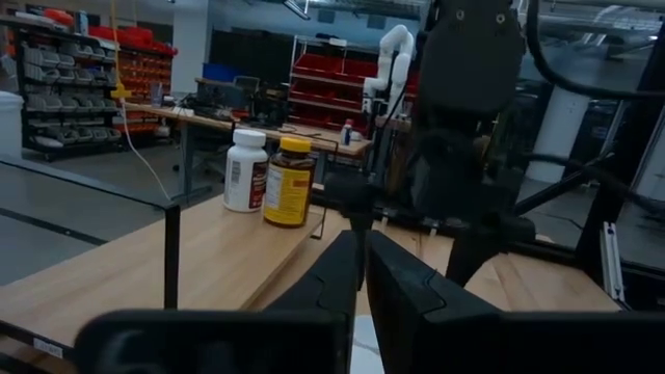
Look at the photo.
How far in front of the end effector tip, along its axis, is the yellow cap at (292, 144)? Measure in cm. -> 39.8
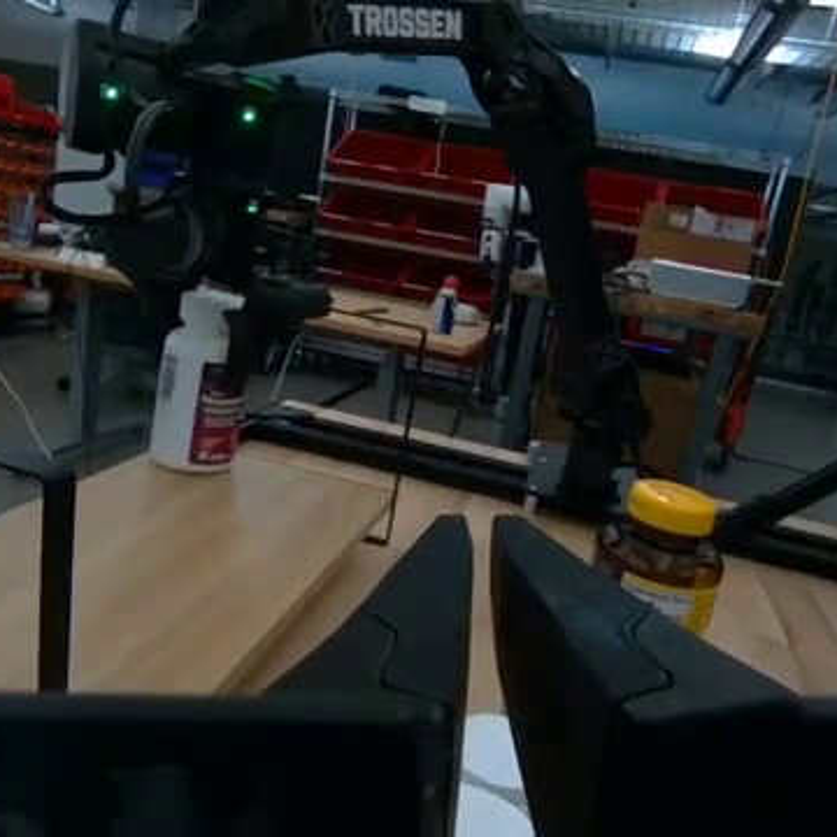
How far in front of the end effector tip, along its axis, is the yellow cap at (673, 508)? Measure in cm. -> 27.5
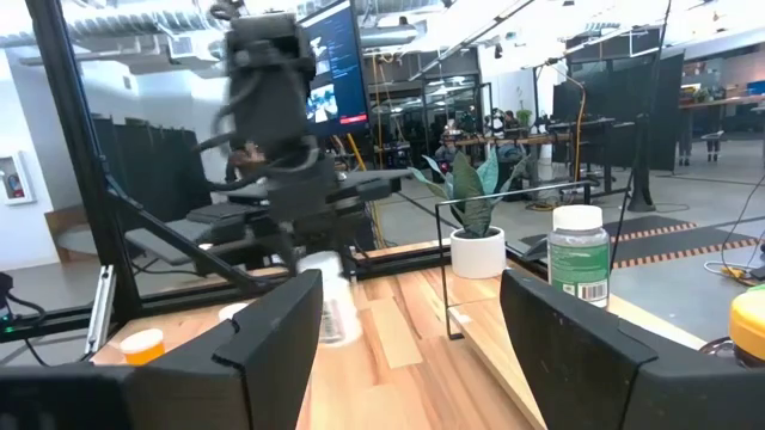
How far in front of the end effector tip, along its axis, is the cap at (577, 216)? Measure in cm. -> 29.6
